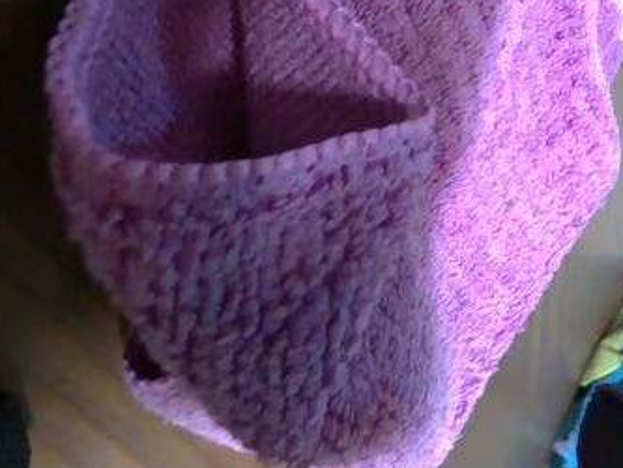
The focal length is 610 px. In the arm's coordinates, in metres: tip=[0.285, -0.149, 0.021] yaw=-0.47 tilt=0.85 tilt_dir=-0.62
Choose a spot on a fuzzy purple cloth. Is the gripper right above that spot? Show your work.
Fuzzy purple cloth: pixel (337, 49)
Where the gripper would land: (150, 315)
Error right in the image ≈ 0.014 m
Error up in the image ≈ 0.054 m
Image right, in the arm's axes = (cos(yaw), sin(yaw)) = (cos(-0.47), sin(-0.47)) = (0.892, -0.453)
Image up, in the arm's axes = (-sin(yaw), cos(yaw)) = (0.453, 0.892)
Move = error right × image right + error up × image up = 0.014 × (0.892, -0.453) + 0.054 × (0.453, 0.892) = (0.037, 0.042) m
Target = tip + move = (0.285, -0.149) + (0.037, 0.042) = (0.322, -0.107) m
Length of the move = √(0.037² + 0.042²) = 0.056 m
Lined up (within 0.02 m)? 0.056 ≥ 0.02, so no
